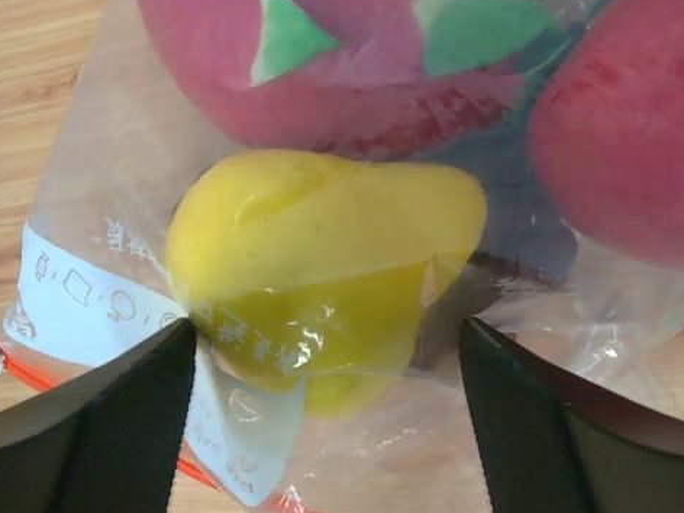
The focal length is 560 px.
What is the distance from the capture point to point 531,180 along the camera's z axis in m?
0.162

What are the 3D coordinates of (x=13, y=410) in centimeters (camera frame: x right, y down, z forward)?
(-4.9, 2.3, 8.2)

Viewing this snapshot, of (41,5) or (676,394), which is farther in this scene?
(41,5)

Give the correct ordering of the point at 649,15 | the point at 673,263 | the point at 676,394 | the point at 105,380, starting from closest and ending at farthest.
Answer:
the point at 105,380 < the point at 649,15 < the point at 673,263 < the point at 676,394

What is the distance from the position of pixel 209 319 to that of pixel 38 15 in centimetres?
20.2

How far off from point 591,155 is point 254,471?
0.412ft

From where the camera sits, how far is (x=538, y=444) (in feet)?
0.315

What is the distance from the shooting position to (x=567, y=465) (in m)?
0.083

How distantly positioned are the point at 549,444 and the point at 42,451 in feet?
0.246

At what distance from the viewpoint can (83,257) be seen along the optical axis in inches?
6.41

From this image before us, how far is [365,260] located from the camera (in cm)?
13.6

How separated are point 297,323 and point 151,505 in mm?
50

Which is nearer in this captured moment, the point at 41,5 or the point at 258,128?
the point at 258,128

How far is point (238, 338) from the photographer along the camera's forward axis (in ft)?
0.457

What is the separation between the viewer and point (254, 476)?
0.523 feet

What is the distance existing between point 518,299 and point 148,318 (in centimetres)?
10.8

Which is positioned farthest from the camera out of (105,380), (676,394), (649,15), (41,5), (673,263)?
(41,5)

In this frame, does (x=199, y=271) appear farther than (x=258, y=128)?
No

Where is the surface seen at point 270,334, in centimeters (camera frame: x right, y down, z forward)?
(-1.8, 1.9, 13.7)

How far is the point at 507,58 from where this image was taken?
5.87 inches

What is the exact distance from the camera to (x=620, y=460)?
0.223 feet

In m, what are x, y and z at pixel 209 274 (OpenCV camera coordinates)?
(-0.032, 0.004, 0.137)

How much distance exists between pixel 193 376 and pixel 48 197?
0.167 meters
